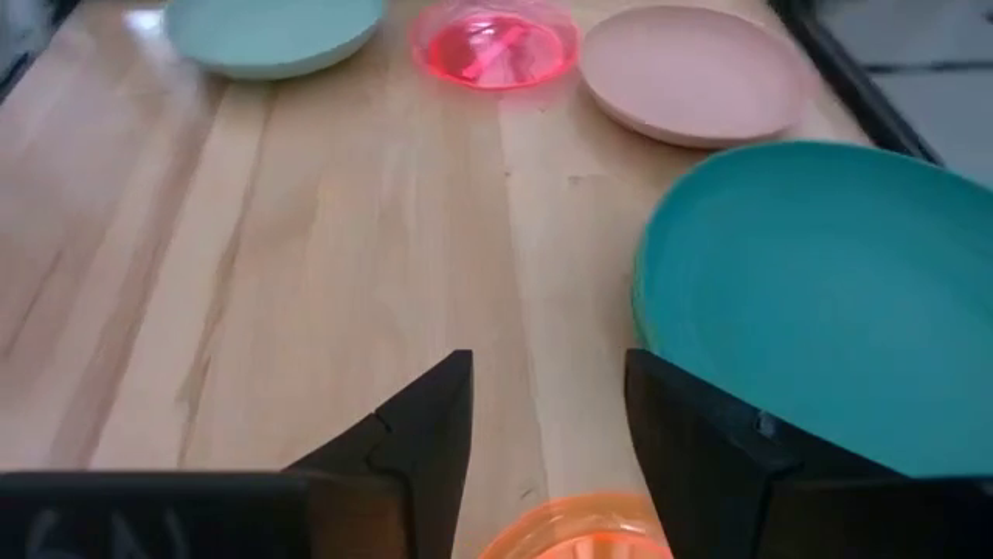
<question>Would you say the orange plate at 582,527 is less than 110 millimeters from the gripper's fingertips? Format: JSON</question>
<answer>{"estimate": false}</answer>
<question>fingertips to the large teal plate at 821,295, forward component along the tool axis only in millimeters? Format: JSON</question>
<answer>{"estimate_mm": 182}</answer>
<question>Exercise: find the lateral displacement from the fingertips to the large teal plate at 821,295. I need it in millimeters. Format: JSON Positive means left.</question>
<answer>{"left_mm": -182}</answer>
